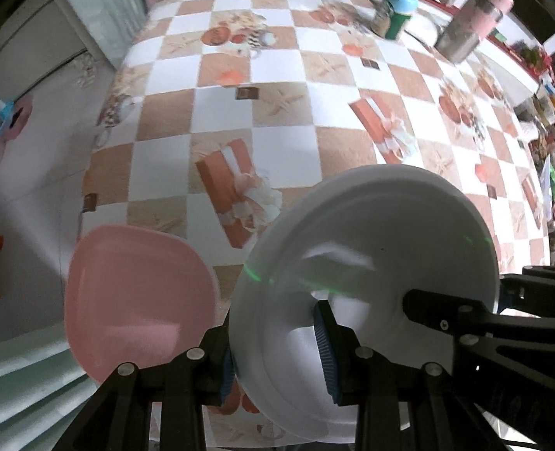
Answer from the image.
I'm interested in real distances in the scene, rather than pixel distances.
Compute the norm of the vector from the point at x=287, y=162 to the point at x=200, y=380. Answer in a sentence.
It's about 202 millimetres.

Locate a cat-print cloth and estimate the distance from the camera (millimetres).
This image doesn't seem to have a cat-print cloth in it.

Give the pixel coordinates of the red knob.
I don't see any red knob in this image.

Tell me how far into the scene the point at x=249, y=136 sits, measured from the camera. Tell me briefly.
About 232 millimetres from the camera.

